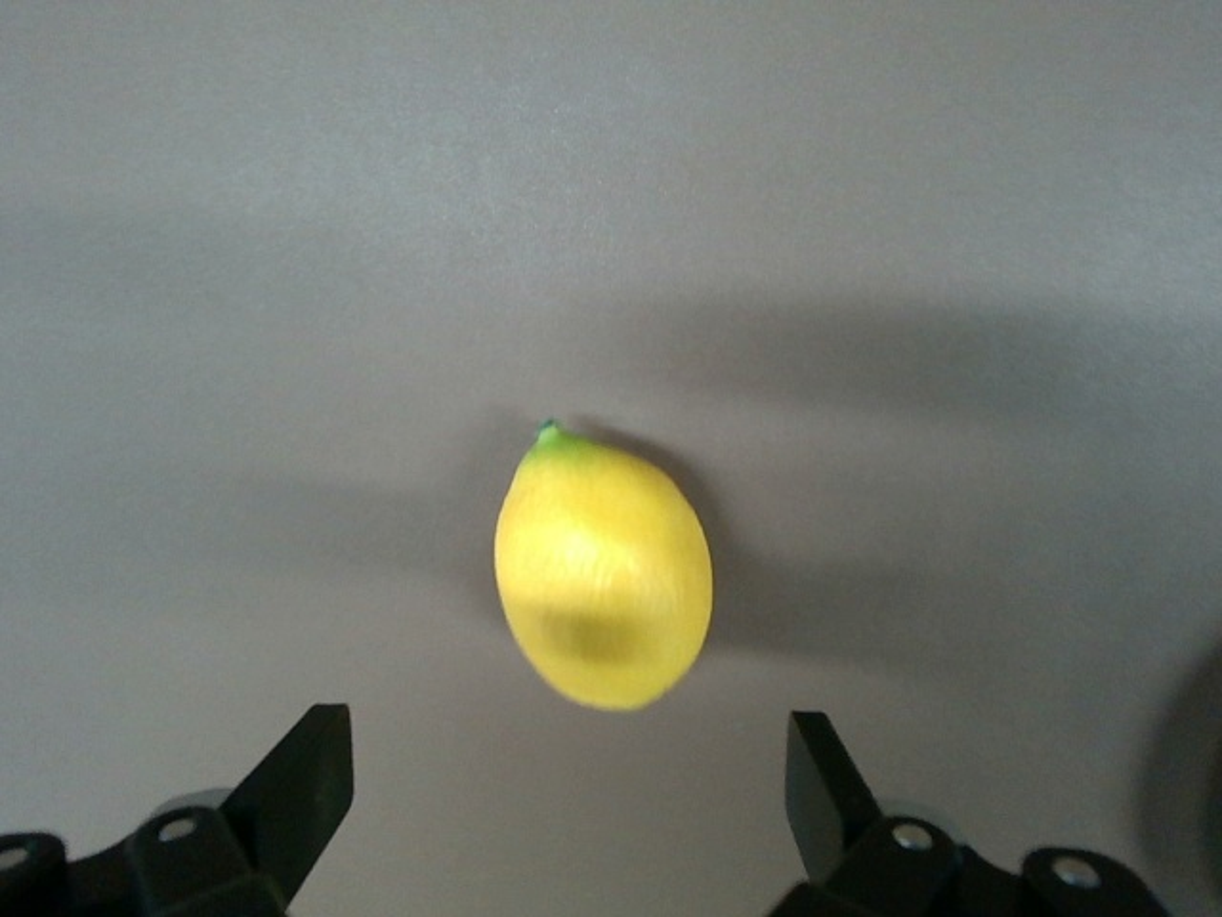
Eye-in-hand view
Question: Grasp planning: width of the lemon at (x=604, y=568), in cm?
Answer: 6.7 cm

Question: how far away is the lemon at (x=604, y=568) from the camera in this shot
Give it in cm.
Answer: 20.2 cm

